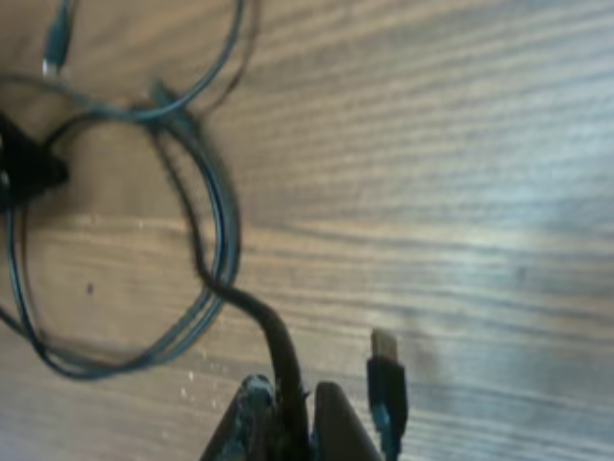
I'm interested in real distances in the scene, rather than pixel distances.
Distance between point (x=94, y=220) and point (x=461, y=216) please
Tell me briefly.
Just about 21.7 cm.
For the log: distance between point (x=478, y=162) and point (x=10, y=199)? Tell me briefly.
About 23.7 cm, straight-line.
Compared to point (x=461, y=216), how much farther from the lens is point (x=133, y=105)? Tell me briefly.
About 7.9 cm.
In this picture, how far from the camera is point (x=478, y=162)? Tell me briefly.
It's roughly 26.6 cm from the lens.
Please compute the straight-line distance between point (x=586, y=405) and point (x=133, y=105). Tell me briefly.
It's about 27.6 cm.
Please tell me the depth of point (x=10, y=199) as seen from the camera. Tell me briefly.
31.6 cm.
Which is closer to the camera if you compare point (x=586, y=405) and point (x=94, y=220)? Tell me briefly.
It looks like point (x=586, y=405) is nearer.
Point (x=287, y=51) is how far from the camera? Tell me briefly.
30.5 cm or so.
